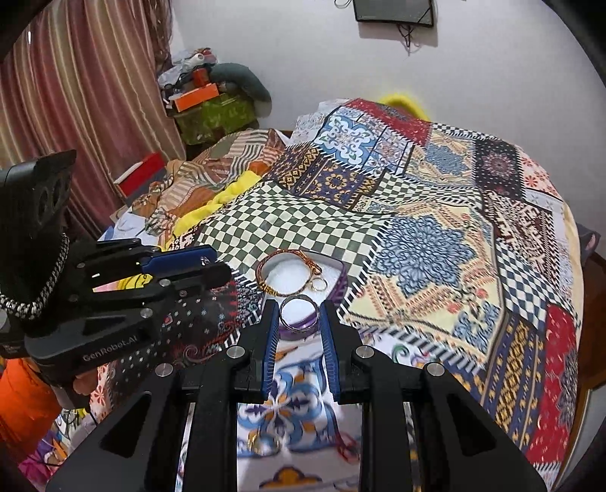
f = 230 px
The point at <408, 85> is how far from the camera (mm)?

It's roughly 901 millimeters from the lens.

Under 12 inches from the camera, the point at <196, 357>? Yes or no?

yes

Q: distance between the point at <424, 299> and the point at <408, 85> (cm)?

Approximately 123.9 centimeters.

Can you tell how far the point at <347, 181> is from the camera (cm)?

43.5 centimeters from the camera.

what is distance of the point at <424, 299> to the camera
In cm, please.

20.8 centimeters or so.

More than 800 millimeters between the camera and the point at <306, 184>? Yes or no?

no

